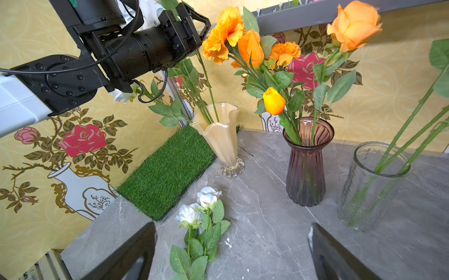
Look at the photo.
> Compared with the spot now at the image centre, does the flower at [85, 140] slip out of the picture earlier or later when the camera turns right?
earlier
> When handing tools across in bottom-to-top image order, which of the cream-amber vase at [219, 133] or the purple vase at [304, 183] passes over first?
the purple vase
> If the flower at [85, 140] and the purple vase at [304, 183] swapped places, would the flower at [85, 140] look bigger to the camera afterward?
yes
> Should the photographer's focus distance for the purple vase at [304, 183] be set nearer or farther compared with that for the flower at [85, 140]?
nearer
> Seen from the camera, in which direction would pushing the cream-amber vase at [219, 133] sideways first bring it nearer to the purple vase at [304, 183]: right or left?
right
> Leave the rightmost of the two items and take the other. Which one gets taken, the purple vase at [304, 183] or the flower at [85, 140]?
the flower
